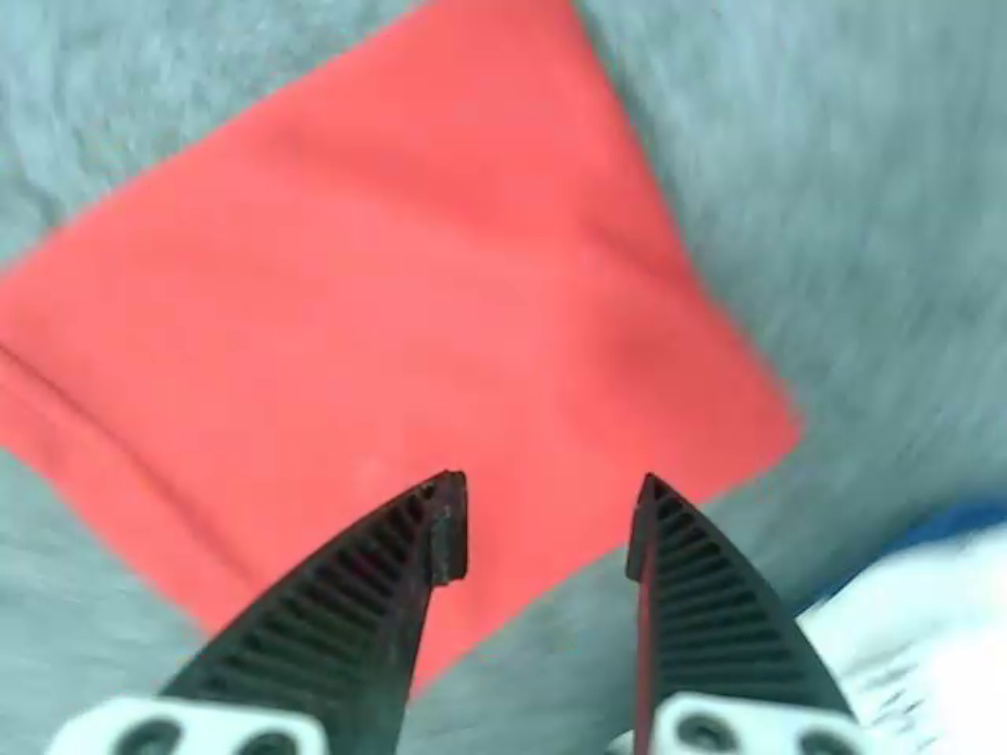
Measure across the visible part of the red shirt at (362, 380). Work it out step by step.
Actual size ≈ 19.0 cm
Endpoints: (105, 538), (661, 198)
Size in pixels = √((661 - 105)² + (538 - 198)²) = 652 px
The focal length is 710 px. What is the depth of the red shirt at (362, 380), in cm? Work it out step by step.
Distance from the camera = focal length × actual size / size in pixels = 710 × 19.0 / 652 = 20.7 cm
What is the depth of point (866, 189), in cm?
19.9
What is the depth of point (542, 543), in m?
0.223
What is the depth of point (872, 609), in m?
0.203
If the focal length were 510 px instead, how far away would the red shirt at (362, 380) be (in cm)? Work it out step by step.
Distance from the camera = focal length × actual size / size in pixels = 510 × 19.0 / 652 = 14.9 cm
